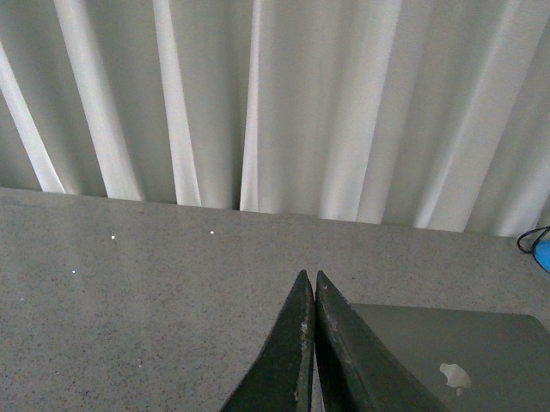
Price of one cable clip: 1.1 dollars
Work out how far the worktop @ (x=129, y=283) is from the camera's viewpoint. [inches] The depth is 19.4 inches.
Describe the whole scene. A speckled grey surface stretches out in front of pale, hanging folds of fabric. A dark grey laptop with a shiny apple-shaped logo lies at the lower right, and a blue item with a black cord is partly visible at the right edge. The dark, pointed fingers of a gripper reach in from the bottom.
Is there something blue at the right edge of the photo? Yes, there is.
Give the depth of the spot @ (x=284, y=103) relative to the camera. [inches] 21.7 inches, roughly.
For this photo, is the spot at pixel (x=491, y=118) or the spot at pixel (x=21, y=128) closer to the camera? The spot at pixel (x=491, y=118), by the look of it.
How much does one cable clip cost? One cable clip costs 1.1 dollars.
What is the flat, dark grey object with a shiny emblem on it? A closed laptop
